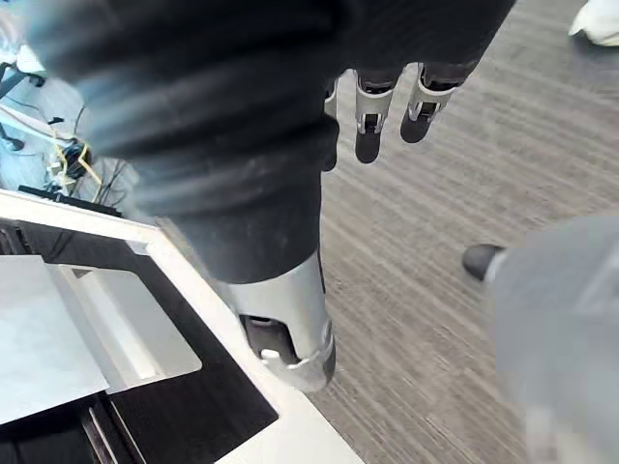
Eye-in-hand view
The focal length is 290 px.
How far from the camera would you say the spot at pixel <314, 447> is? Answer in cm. Its depth is about 54.5 cm.
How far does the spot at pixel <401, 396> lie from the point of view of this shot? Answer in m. It's about 0.565 m away.
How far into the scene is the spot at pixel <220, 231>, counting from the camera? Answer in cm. Roughly 6.9 cm from the viewpoint.
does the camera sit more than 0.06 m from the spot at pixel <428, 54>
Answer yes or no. yes
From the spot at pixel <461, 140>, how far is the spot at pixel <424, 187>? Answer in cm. It comes to 12.6 cm.
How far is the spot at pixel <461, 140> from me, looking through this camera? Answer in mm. Its depth is about 637 mm.
